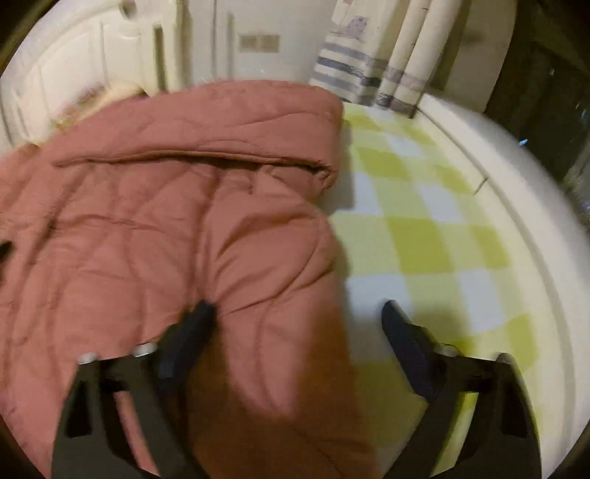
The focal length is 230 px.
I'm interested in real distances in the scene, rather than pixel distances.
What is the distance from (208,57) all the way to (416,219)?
1.137m

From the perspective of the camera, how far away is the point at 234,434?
0.269 ft

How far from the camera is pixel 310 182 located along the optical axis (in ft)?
0.572

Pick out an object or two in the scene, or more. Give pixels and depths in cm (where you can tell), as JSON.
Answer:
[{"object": "jacket", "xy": [155, 228], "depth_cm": 14.2}, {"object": "folded sleeve", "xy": [207, 147]}]

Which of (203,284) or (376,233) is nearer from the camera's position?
(203,284)

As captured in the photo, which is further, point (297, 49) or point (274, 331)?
point (297, 49)

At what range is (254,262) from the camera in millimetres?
128

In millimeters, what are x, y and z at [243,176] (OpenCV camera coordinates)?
(-43, -56, 179)

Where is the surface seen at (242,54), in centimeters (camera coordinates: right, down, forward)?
(-24.4, -86.9, 76.6)

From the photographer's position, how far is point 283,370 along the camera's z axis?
99 millimetres

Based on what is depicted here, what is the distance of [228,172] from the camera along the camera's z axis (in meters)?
0.182

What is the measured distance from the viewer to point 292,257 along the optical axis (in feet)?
0.427

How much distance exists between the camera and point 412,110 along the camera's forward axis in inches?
14.64

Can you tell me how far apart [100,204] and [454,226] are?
348mm

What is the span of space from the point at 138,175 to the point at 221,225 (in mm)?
118

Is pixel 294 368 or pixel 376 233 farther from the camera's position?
pixel 376 233

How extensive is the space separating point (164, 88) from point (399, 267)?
127.0cm

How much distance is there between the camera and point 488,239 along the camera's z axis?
198mm
